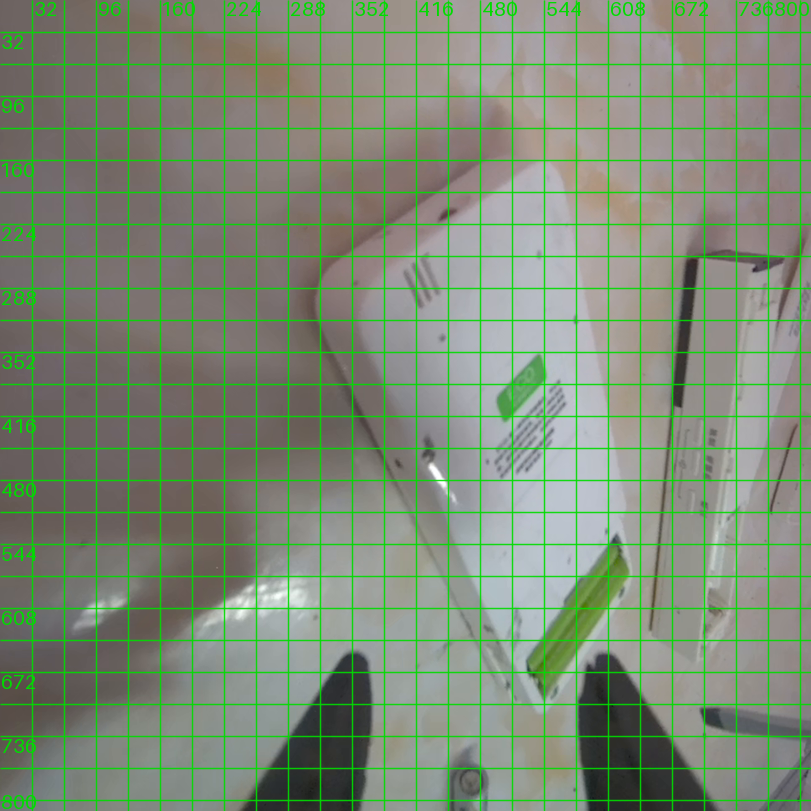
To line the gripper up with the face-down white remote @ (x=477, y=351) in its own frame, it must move 1.6 inches up.
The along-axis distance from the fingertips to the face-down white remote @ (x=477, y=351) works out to 1.4 inches.
